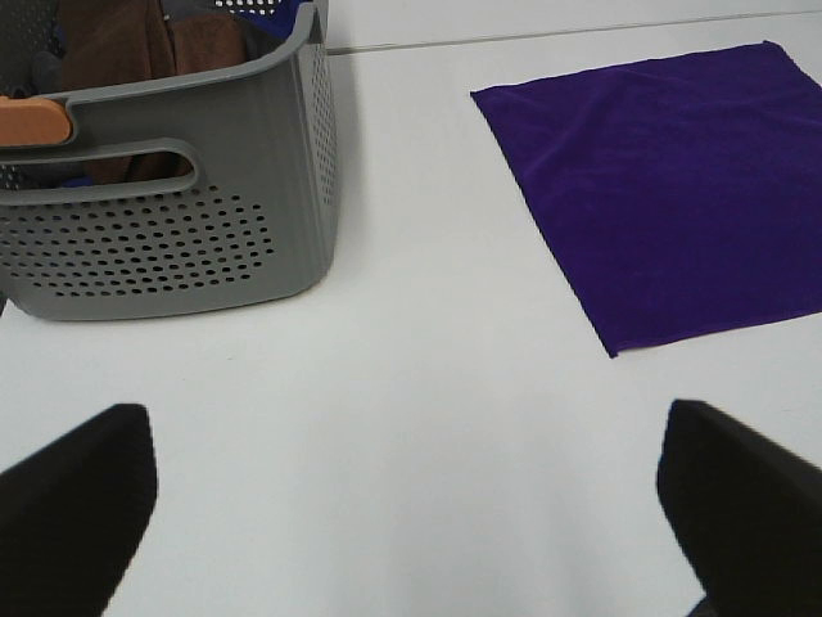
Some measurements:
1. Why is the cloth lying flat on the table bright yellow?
It isn't yellow; the cloth lying flat on the table is purple.
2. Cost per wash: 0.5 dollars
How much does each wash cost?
0.5 dollars
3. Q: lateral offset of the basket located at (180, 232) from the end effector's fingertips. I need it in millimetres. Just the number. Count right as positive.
-136
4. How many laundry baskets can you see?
I can see one laundry basket.
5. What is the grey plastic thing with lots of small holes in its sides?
A laundry basket
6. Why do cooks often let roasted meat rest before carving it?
Resting helps the meat keep more of its juices when it is cut.
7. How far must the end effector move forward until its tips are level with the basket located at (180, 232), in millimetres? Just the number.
276
